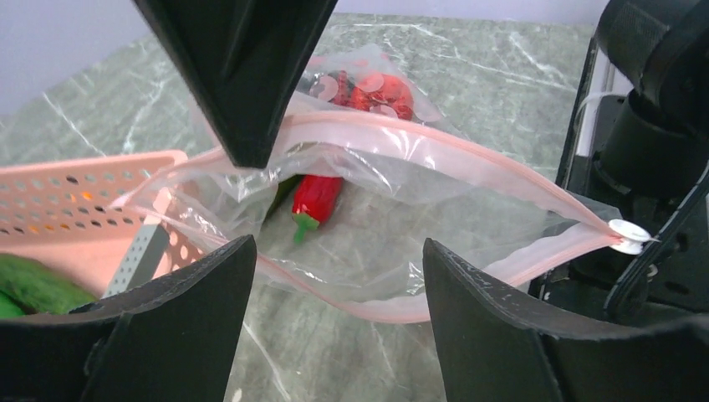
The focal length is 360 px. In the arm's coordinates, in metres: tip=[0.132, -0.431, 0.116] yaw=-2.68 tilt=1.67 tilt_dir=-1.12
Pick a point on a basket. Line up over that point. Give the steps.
Basket: at (109, 247)
Where the gripper would land: (367, 347)
Gap right in the image ≈ -0.220 m
Gap up in the image ≈ 0.093 m
Image right, in the arm's axes = (cos(yaw), sin(yaw)) = (cos(-2.68), sin(-2.68)) = (-0.895, -0.445)
Image up, in the arm's axes = (-sin(yaw), cos(yaw)) = (0.445, -0.895)
Move = gap right × image right + gap up × image up = -0.220 × (-0.895, -0.445) + 0.093 × (0.445, -0.895) = (0.238, 0.015) m
Goal = tip + move = (0.132, -0.431) + (0.238, 0.015) = (0.370, -0.416) m
Length of the move = √(0.238² + 0.015²) = 0.238 m
Lined up to begin with (within 0.02 m)? 0.238 ≥ 0.02, so no
